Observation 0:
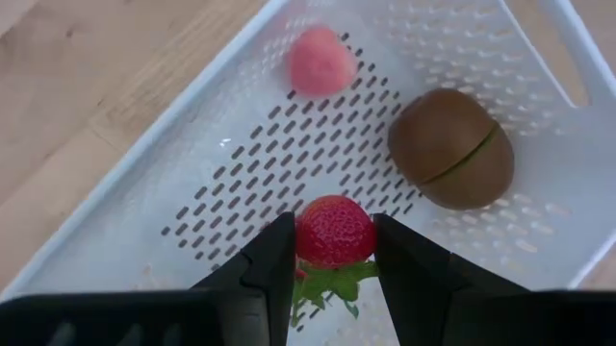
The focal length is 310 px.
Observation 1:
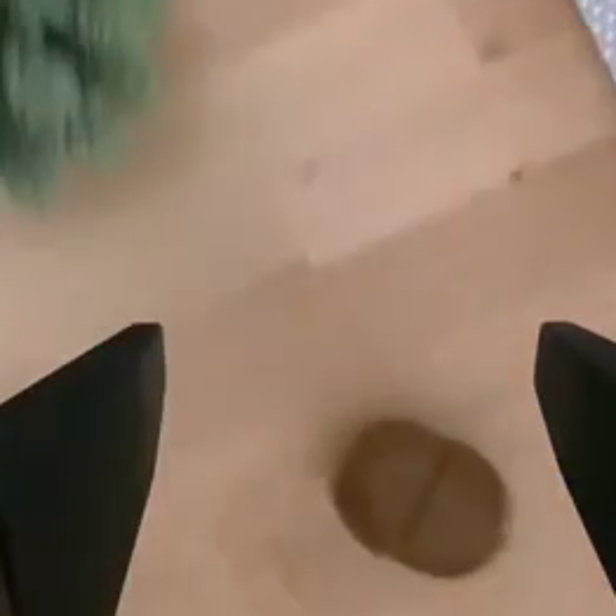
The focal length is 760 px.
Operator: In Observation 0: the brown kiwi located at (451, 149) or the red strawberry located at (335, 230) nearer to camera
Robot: That would be the red strawberry.
